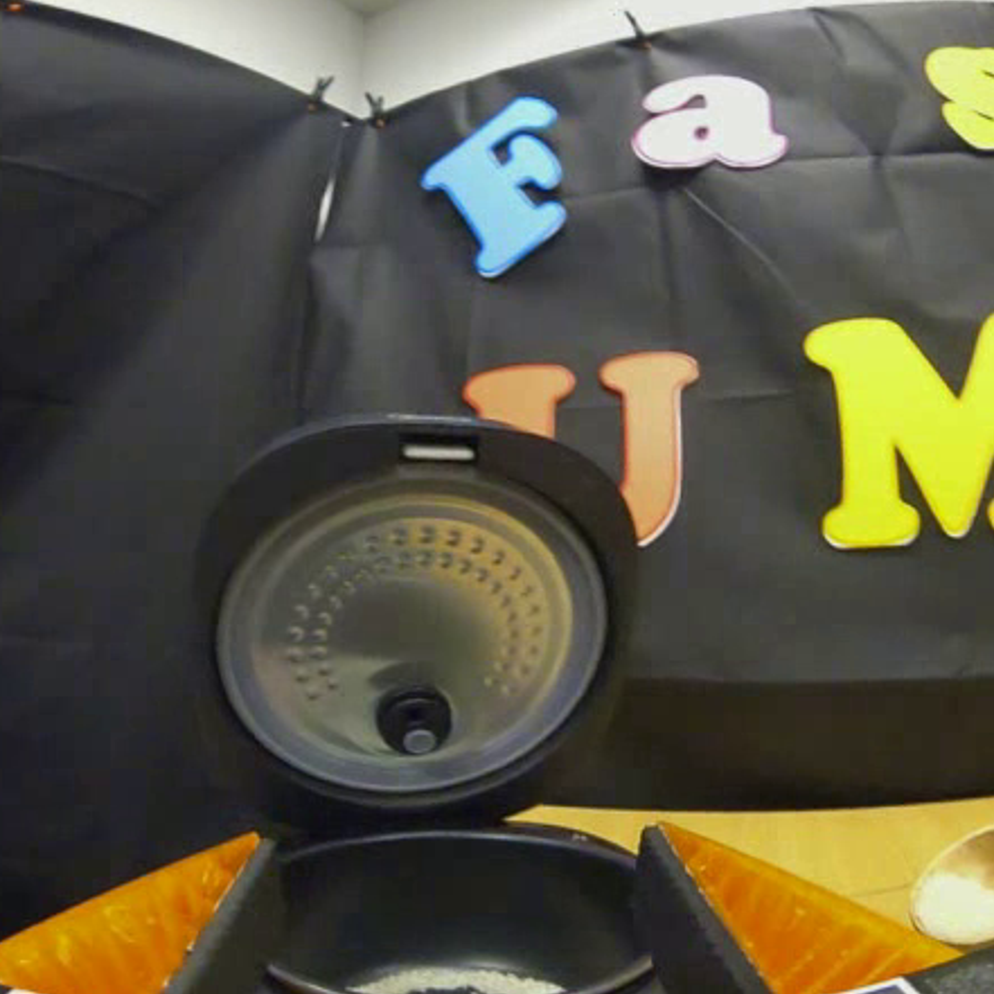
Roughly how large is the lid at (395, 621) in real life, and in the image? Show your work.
Physical size ≈ 20.1 cm
Edge pixels: (210, 632), (626, 608)
Apparent size = √((626 - 210)² + (632 - 608)²) = 417 px
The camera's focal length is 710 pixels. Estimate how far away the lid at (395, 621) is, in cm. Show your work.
Distance from the camera = focal length · physical size / apparent size = 710 · 20.1 / 417 = 34.2 cm
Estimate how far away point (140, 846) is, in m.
0.84
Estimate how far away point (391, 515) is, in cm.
30.4
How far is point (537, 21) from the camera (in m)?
1.26
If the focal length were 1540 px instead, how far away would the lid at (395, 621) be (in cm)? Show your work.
Distance from the camera = focal length · physical size / apparent size = 1540 · 20.1 / 417 = 74.2 cm
